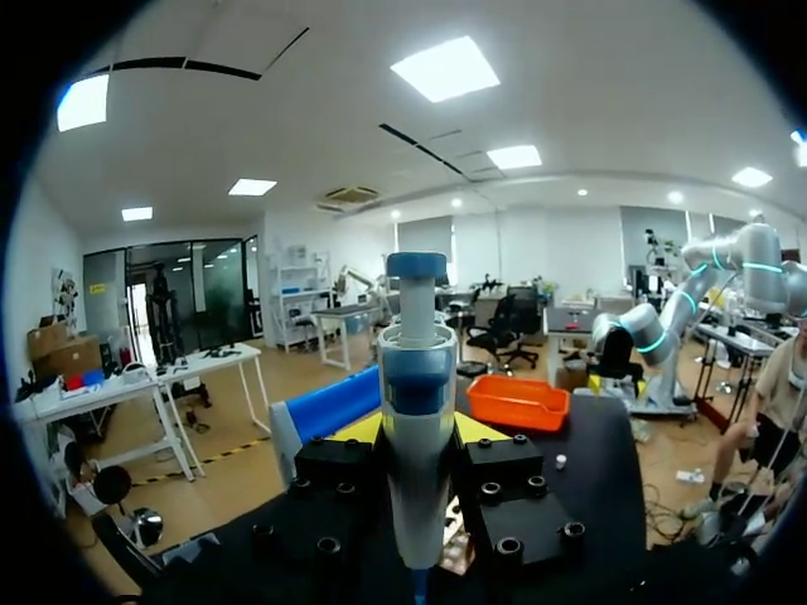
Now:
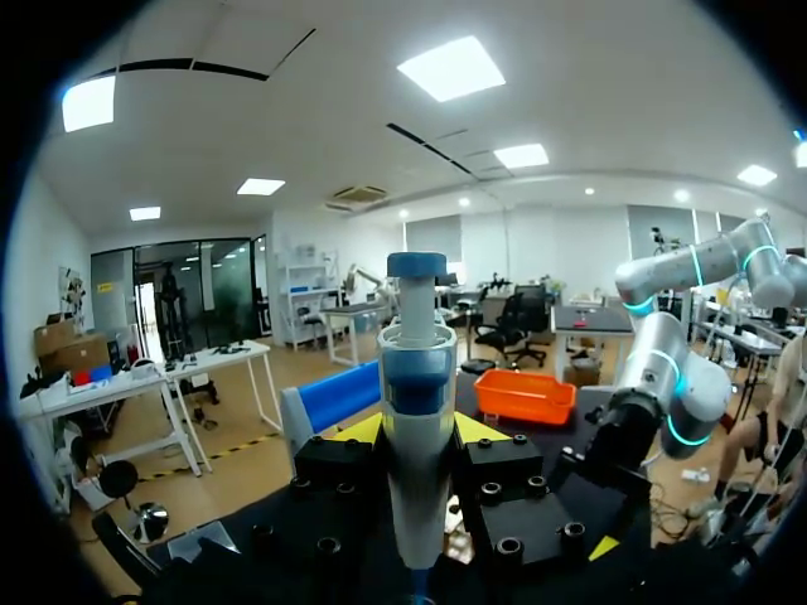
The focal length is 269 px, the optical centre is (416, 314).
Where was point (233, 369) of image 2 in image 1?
[225, 373]
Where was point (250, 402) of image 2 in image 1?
[242, 405]
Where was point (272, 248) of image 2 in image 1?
[264, 249]
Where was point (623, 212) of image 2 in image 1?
[616, 213]
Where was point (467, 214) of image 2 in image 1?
[459, 215]
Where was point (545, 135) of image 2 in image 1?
[538, 137]
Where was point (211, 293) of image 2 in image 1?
[202, 294]
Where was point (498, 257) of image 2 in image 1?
[490, 258]
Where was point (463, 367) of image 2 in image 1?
[457, 369]
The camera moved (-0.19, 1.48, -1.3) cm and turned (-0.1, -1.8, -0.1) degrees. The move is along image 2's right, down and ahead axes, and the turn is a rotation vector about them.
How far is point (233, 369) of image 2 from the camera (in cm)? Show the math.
Match in image 1: (225, 373)
Lens distortion: too large to triangulate
Depth ≈ 321.4 cm
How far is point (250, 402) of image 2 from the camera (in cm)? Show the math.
Match in image 1: (242, 405)
Lens distortion: too large to triangulate
Depth ≈ 228.1 cm
